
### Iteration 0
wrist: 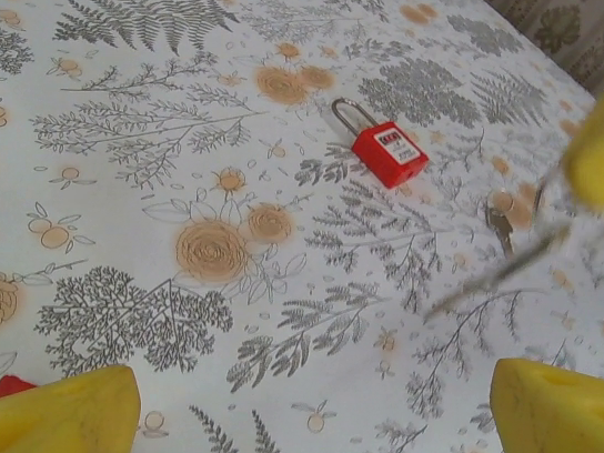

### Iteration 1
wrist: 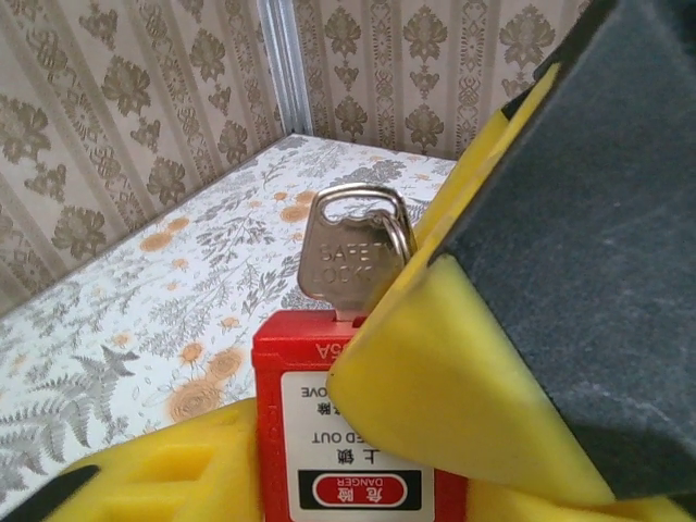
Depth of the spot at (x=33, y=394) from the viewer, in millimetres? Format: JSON {"value_mm": 373}
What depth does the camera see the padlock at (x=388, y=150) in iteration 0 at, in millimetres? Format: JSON {"value_mm": 317}
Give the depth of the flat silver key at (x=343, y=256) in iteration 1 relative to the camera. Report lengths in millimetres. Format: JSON {"value_mm": 84}
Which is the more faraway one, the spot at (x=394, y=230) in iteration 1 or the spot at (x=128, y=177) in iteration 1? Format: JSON {"value": "spot at (x=128, y=177) in iteration 1"}
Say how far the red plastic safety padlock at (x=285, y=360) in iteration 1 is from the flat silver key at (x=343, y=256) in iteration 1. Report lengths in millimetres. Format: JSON {"value_mm": 23}
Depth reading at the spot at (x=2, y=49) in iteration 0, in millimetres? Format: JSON {"value_mm": 273}
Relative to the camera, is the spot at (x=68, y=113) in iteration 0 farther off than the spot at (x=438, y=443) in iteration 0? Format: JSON {"value": true}
